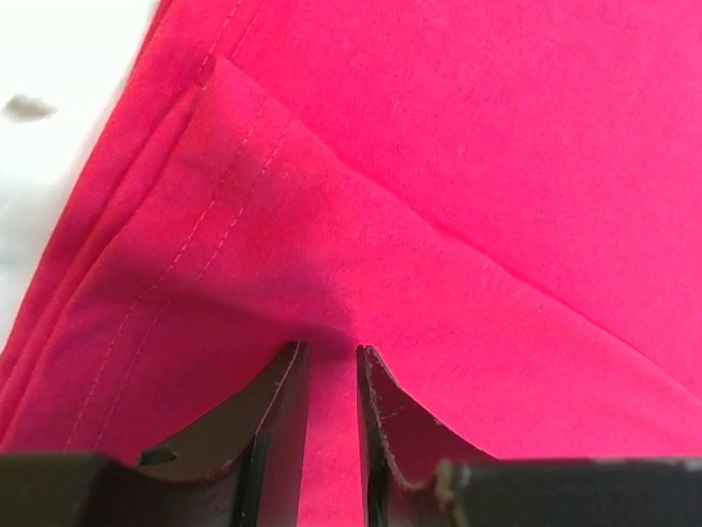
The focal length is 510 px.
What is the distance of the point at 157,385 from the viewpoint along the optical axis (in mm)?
140

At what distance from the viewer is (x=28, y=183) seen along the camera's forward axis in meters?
0.113

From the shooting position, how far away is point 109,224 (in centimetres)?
12.2

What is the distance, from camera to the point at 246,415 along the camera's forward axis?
9.1 cm

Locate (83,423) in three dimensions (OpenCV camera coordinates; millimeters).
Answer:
(-71, 42, 134)

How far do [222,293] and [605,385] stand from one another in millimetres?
163

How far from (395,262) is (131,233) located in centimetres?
7.2

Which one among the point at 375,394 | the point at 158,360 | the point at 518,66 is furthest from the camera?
the point at 518,66

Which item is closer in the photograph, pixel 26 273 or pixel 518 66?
pixel 26 273

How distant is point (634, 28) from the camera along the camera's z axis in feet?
0.569

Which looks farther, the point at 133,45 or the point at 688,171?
the point at 688,171

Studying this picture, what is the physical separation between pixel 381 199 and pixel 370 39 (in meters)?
0.044

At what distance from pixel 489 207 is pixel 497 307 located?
1.35 inches

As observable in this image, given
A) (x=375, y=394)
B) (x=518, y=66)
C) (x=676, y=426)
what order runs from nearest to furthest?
(x=375, y=394) < (x=518, y=66) < (x=676, y=426)

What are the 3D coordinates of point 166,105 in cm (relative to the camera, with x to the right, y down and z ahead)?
(-4.4, -3.8, 12.2)

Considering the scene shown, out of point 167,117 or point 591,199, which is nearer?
point 167,117

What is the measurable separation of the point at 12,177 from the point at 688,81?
220 mm

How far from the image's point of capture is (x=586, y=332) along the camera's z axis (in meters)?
0.196

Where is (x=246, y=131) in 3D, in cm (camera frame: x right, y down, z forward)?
(-2.6, -3.3, 12.8)

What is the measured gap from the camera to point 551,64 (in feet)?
0.539

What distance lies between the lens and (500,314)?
6.88 inches

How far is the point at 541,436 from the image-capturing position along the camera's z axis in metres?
0.204
